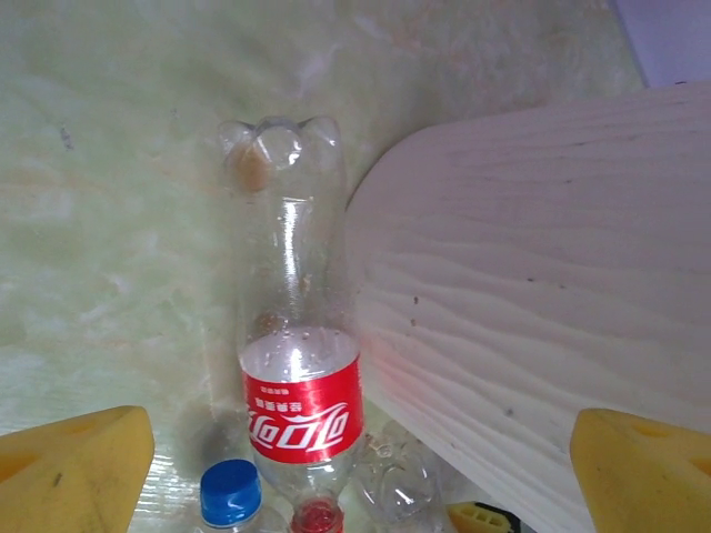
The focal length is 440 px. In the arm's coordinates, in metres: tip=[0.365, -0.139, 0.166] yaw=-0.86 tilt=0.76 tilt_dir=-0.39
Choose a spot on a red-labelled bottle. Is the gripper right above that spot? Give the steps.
Red-labelled bottle: pixel (297, 378)
Spot straight below the gripper: (160, 280)
Offset right in the picture ≈ 0.042 m
Offset up in the picture ≈ -0.043 m
Picture right, in the arm's axes = (cos(yaw), sin(yaw)) = (cos(-0.86), sin(-0.86)) = (0.652, -0.758)
Picture up, in the arm's axes = (-sin(yaw), cos(yaw)) = (0.758, 0.652)
Move = offset right × picture right + offset up × picture up = 0.042 × (0.652, -0.758) + (-0.043) × (0.758, 0.652) = (-0.005, -0.060) m
Target = tip + move = (0.365, -0.139) + (-0.005, -0.060) = (0.360, -0.199) m
Length of the move = √((-0.005)² + (-0.060)²) = 0.060 m
Lined up (within 0.02 m)? 0.060 ≥ 0.02, so no
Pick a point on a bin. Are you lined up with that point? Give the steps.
Bin: pixel (533, 288)
Spot straight below the gripper: (160, 280)
Offset right in the picture ≈ 0.087 m
Offset up in the picture ≈ 0.011 m
Picture right, in the arm's axes = (cos(yaw), sin(yaw)) = (cos(-0.86), sin(-0.86)) = (0.652, -0.758)
Picture up, in the arm's axes = (-sin(yaw), cos(yaw)) = (0.758, 0.652)
Move = offset right × picture right + offset up × picture up = 0.087 × (0.652, -0.758) + 0.011 × (0.758, 0.652) = (0.065, -0.059) m
Target = tip + move = (0.365, -0.139) + (0.065, -0.059) = (0.430, -0.198) m
Length of the move = √(0.065² + (-0.059)²) = 0.088 m
Lined up (within 0.02 m)? 0.088 ≥ 0.02, so no
